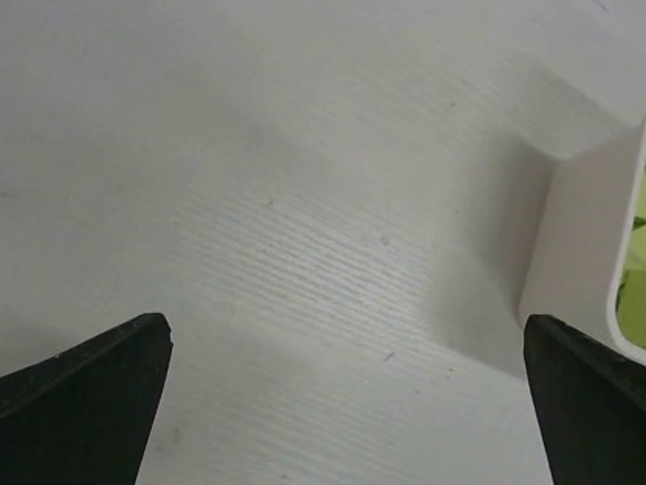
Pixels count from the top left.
- How far back from the lens is the spot at pixel x=542, y=203, in centimetres?
- Approx. 27.1 cm
- From where this photo was taken, how far away is the spot at pixel x=425, y=388, in centimetres?
- Approx. 23.7 cm
- Where along the depth axis is the spot at pixel x=188, y=11, counting from the camera, in centimetres?
- Approx. 21.9 cm
- Tell which is farther away: the spot at pixel x=109, y=244 or the spot at pixel x=536, y=366.
- The spot at pixel x=109, y=244
- For this image, determine the depth of the spot at pixel x=586, y=44. Measure in centimetres.
- Approx. 29.3 cm
- Range to the spot at pixel x=372, y=6, in centimetres?
- Approx. 24.8 cm
- Give me the direct distance from the spot at pixel x=109, y=244 to the spot at pixel x=586, y=44. Measure in centimetres.
- Approx. 24.1 cm
- I want to know how far the spot at pixel x=542, y=203 is from the spot at pixel x=536, y=366. Measure in centimetres.
- Approx. 15.0 cm
